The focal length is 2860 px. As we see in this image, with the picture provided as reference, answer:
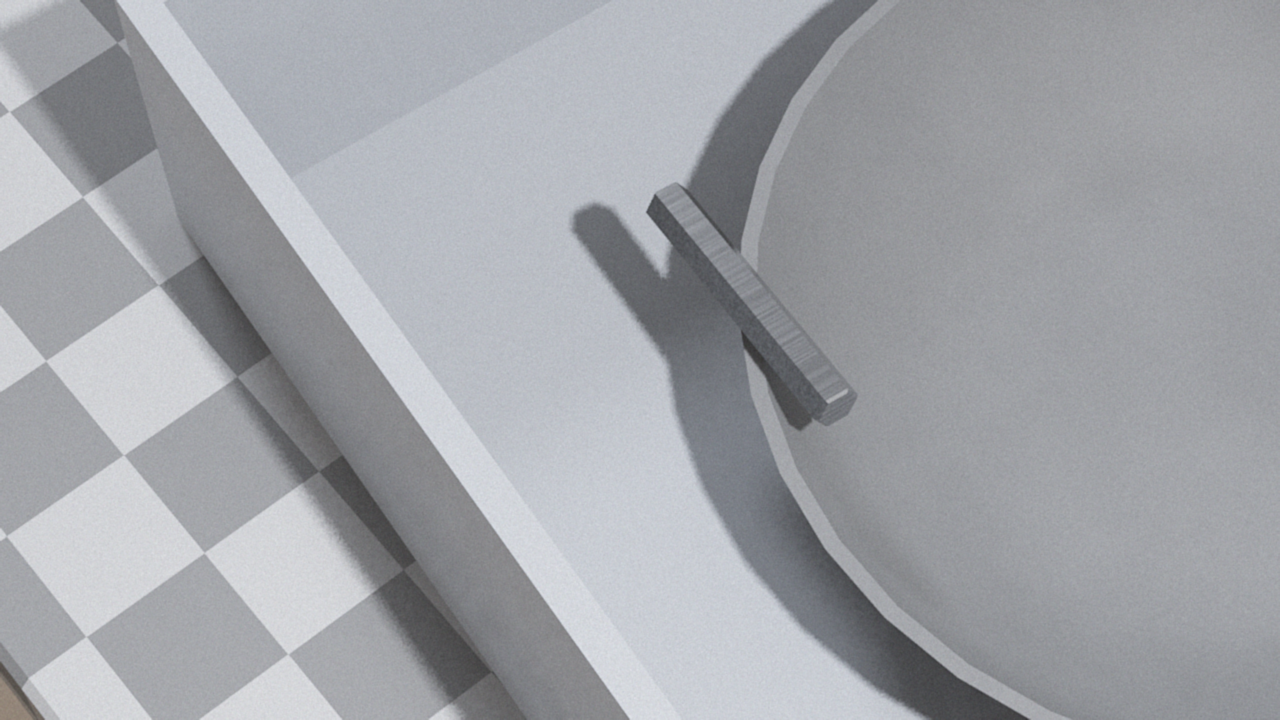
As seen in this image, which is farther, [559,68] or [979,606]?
[559,68]

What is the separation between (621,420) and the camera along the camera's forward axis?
541mm

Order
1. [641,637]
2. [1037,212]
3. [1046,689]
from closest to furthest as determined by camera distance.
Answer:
1. [1046,689]
2. [641,637]
3. [1037,212]

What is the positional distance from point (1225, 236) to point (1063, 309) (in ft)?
0.12

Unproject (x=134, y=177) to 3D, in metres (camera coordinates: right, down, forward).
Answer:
(-0.101, -0.037, 0.572)

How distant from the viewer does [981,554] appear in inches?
20.34

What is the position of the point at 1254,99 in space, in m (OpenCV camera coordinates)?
(0.121, -0.051, 0.561)

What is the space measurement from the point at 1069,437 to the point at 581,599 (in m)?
0.13

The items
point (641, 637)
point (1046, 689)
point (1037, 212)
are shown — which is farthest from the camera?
point (1037, 212)

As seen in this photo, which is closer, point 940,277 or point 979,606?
point 979,606

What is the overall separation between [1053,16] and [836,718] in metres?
0.14

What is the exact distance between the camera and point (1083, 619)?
0.51 meters

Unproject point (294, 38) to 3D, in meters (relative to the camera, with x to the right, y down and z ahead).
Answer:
(-0.064, -0.060, 0.532)

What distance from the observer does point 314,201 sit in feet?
1.85

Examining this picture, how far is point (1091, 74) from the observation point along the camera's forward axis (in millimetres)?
559

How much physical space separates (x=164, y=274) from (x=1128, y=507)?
0.630 ft

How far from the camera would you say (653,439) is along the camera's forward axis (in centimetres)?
53.9

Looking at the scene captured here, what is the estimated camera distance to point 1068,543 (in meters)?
0.52

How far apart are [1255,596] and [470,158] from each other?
17.5 centimetres

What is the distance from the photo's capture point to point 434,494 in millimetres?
481

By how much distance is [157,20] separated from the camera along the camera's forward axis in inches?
19.64

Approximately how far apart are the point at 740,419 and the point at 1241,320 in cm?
9.8

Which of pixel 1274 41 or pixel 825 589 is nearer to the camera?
pixel 825 589
